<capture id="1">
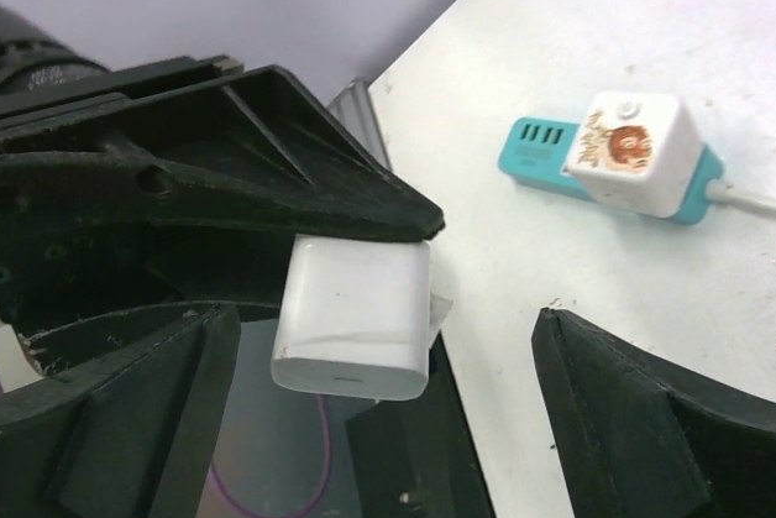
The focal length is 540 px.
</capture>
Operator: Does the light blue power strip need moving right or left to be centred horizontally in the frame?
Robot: Left
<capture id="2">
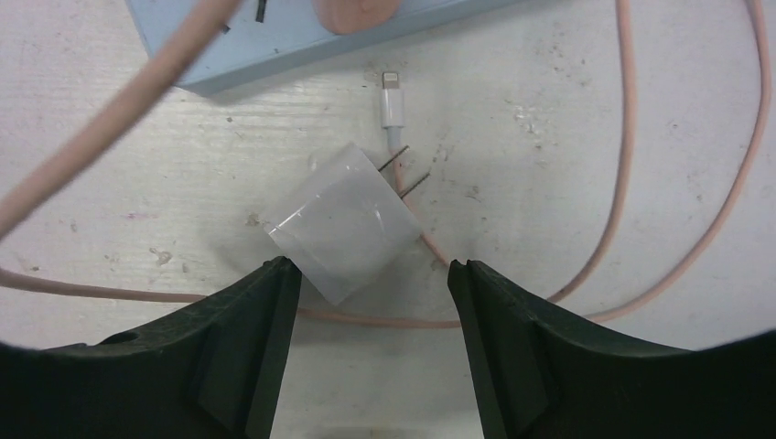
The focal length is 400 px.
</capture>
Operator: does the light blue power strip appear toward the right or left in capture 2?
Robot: Left
